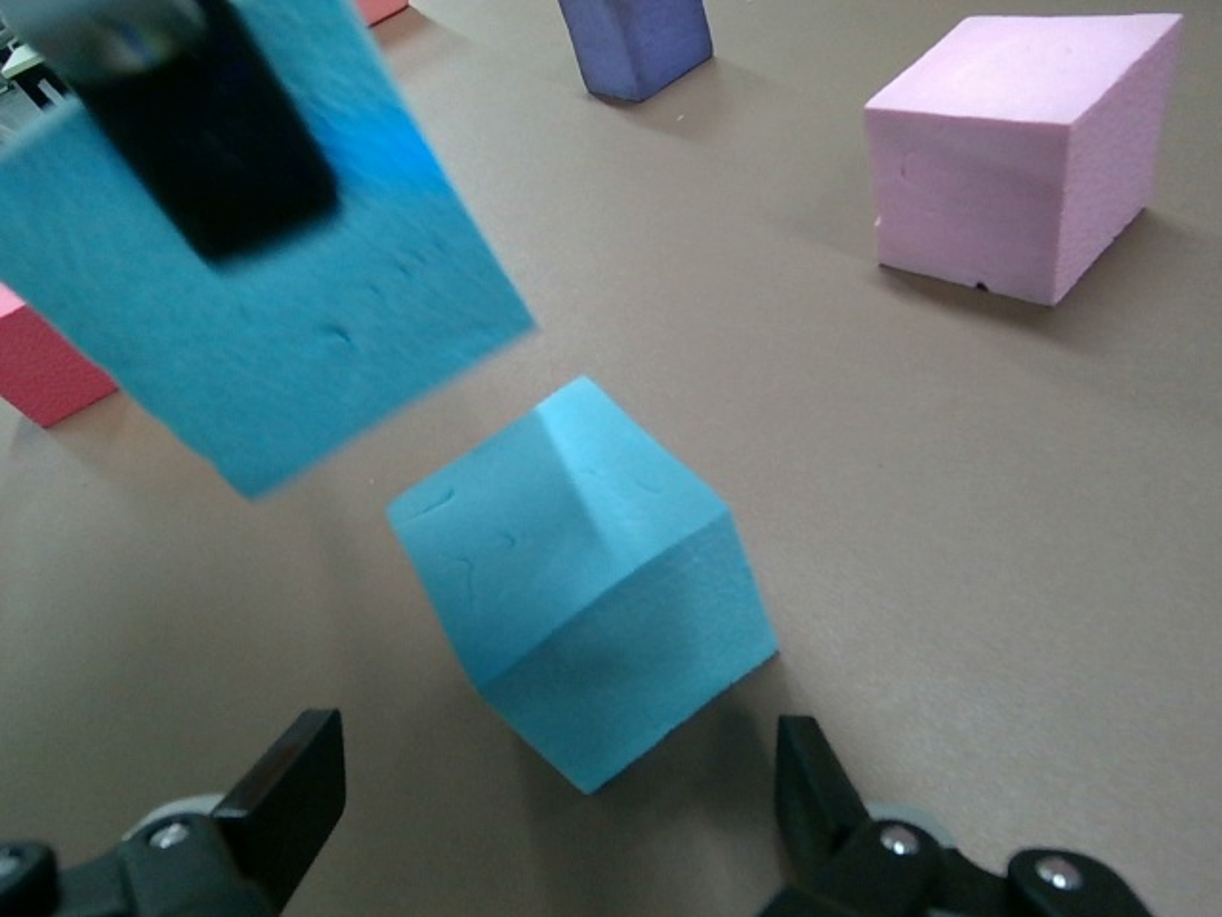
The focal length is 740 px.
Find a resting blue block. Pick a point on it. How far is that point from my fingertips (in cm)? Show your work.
Where the fingertips would meet: at (567, 730), depth ≈ 16.4 cm
Resting blue block: at (583, 568), depth ≈ 14.7 cm
Ahead = object depth - fingertip depth = 14.7 - 16.4 = -1.7 cm
Right of the fingertips ≈ 0.4 cm
Down from the fingertips ≈ -3.8 cm
Distance = √(ahead² + right² + down²) = √((-1.7)² + 0.4² + (-3.8)²) = 4.2 cm
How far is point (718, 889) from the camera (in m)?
0.157
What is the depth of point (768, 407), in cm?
24.5
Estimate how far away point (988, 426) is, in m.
0.212
